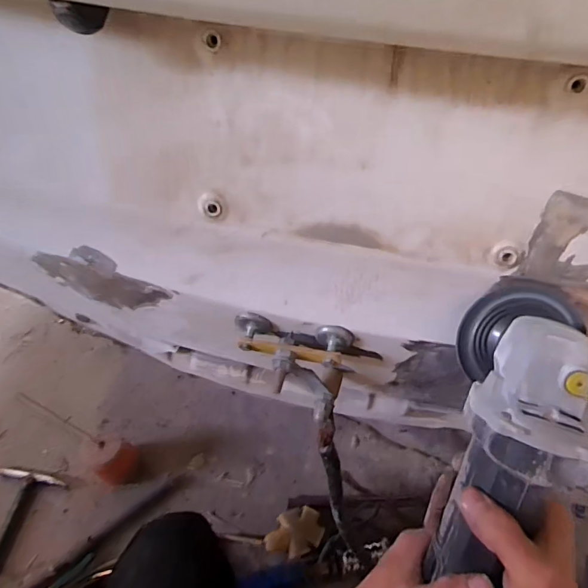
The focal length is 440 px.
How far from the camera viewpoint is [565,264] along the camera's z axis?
12.71 inches

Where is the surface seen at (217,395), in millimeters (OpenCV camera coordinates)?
(-192, 255, 1102)

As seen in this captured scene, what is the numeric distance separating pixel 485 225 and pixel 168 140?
239 millimetres

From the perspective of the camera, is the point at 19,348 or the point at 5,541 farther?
the point at 19,348

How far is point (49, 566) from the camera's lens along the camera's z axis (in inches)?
33.92

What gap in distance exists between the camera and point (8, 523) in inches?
34.66

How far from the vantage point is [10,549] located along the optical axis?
85.4 centimetres

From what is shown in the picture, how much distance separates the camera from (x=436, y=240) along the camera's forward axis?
12.90 inches

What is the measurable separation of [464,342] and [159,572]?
0.55 meters

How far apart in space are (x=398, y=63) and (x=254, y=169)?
11.8 cm

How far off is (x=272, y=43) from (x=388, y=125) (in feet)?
0.30

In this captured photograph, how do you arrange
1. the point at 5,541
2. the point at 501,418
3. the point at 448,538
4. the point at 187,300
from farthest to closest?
1. the point at 5,541
2. the point at 187,300
3. the point at 448,538
4. the point at 501,418

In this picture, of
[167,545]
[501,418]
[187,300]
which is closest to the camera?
[501,418]

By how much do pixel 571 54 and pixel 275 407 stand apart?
38.00 inches

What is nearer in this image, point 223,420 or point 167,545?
point 167,545

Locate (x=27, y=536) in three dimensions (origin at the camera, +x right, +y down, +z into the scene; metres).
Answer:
(-0.529, 0.481, 0.873)

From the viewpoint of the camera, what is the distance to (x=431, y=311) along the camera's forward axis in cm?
36.5

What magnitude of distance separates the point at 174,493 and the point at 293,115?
0.89 metres

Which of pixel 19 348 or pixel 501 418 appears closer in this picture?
pixel 501 418

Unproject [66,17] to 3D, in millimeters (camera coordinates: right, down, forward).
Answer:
(-133, -162, 257)

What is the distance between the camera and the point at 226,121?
12.30 inches

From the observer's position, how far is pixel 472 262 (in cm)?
33.4

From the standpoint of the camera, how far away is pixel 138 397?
3.646 ft
